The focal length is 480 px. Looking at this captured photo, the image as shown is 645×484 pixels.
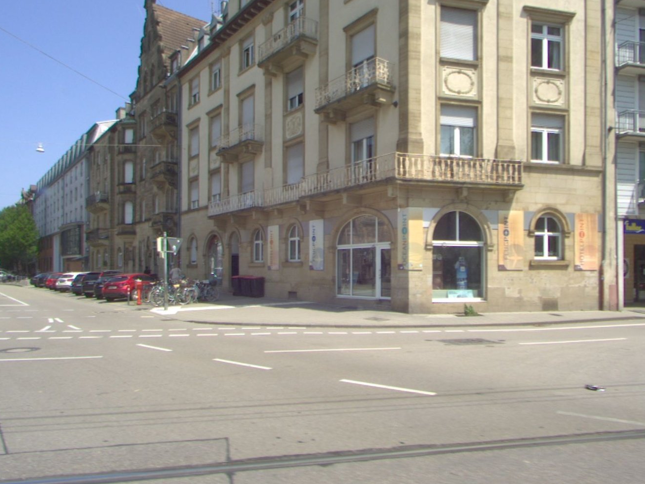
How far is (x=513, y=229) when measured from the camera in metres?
18.4

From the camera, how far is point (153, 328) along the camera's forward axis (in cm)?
1412

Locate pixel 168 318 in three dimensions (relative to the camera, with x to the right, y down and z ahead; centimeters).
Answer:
(-566, 272, 1799)

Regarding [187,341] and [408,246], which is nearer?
[187,341]

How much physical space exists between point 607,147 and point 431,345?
1403 centimetres

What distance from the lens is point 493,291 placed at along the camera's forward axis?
716 inches

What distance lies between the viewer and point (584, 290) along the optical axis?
19014 millimetres

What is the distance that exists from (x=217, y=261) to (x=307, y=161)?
1272cm

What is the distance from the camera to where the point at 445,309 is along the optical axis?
1773 centimetres

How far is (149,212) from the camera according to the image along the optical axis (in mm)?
42281

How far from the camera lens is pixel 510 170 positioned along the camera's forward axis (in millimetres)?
18017

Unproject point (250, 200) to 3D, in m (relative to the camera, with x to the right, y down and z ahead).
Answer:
(-3.77, -2.05, 25.68)

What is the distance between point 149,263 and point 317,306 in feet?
90.2

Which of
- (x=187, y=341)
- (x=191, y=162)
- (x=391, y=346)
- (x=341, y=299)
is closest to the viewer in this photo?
(x=391, y=346)

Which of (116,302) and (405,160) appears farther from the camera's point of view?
(116,302)

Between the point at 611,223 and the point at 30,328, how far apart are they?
21.1 m

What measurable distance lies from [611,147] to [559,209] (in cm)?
363

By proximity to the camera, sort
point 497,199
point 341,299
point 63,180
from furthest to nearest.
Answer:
point 63,180 → point 341,299 → point 497,199

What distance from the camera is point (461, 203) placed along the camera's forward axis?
1807cm

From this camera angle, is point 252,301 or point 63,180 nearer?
point 252,301

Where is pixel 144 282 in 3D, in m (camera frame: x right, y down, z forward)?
(-9.48, 2.06, 26.10)

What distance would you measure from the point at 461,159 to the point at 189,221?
2249 cm

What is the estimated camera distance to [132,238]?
4574 centimetres
